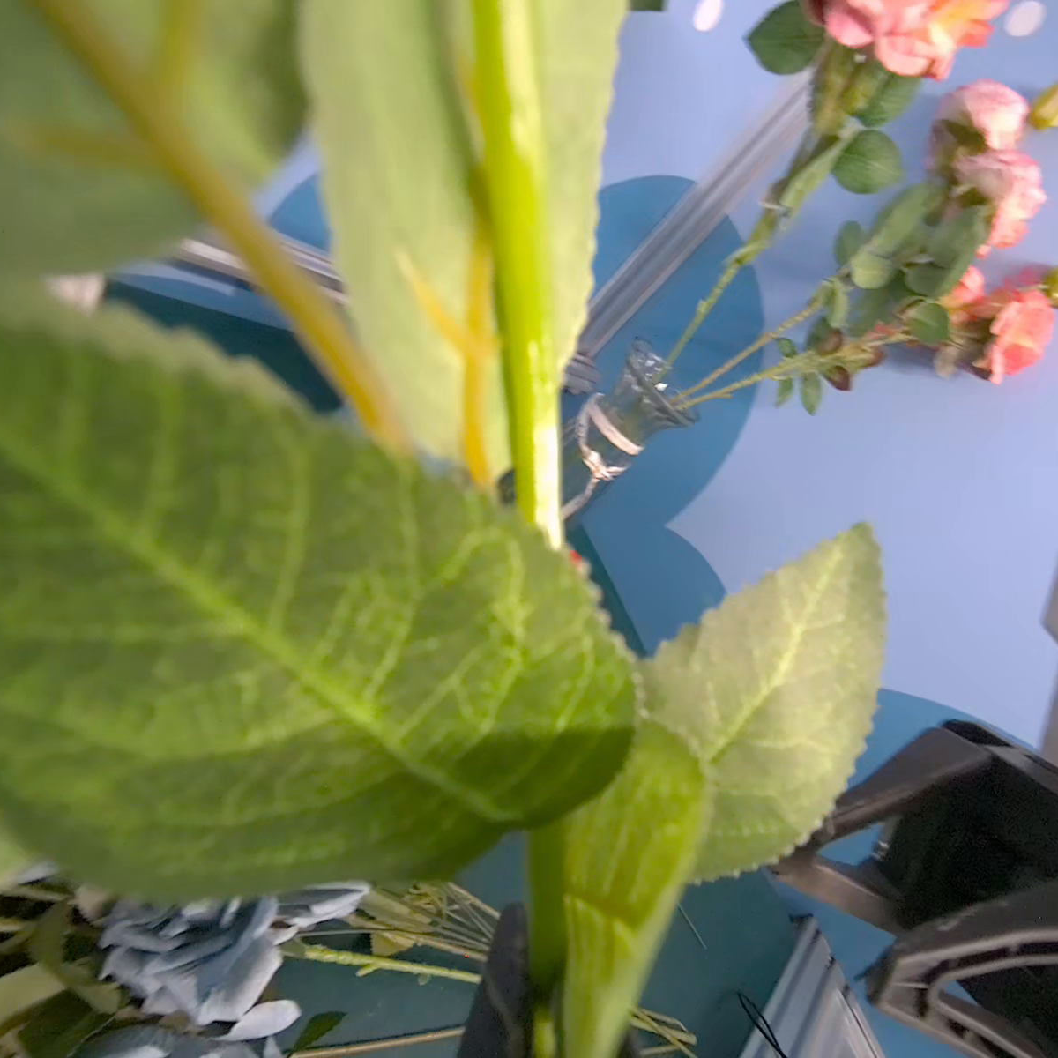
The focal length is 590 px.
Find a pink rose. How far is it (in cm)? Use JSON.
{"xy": [986, 104], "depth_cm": 47.1}
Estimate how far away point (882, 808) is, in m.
0.182
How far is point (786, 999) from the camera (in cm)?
57.0
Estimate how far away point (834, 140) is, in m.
0.334
